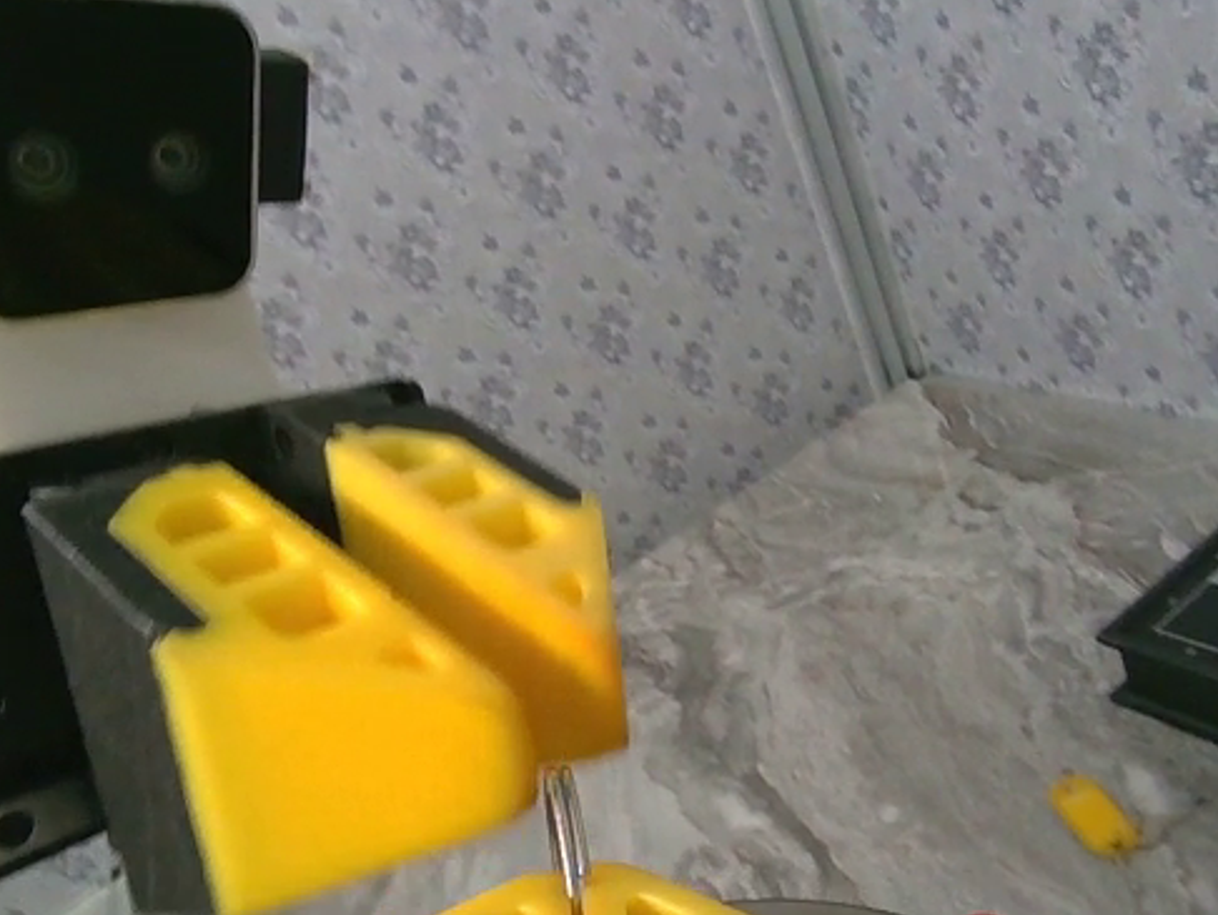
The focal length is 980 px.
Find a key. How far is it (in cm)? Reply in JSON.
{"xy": [1096, 815], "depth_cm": 43.3}
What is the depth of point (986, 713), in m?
0.516
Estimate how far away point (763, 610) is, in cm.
67.9
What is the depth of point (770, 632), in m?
0.655
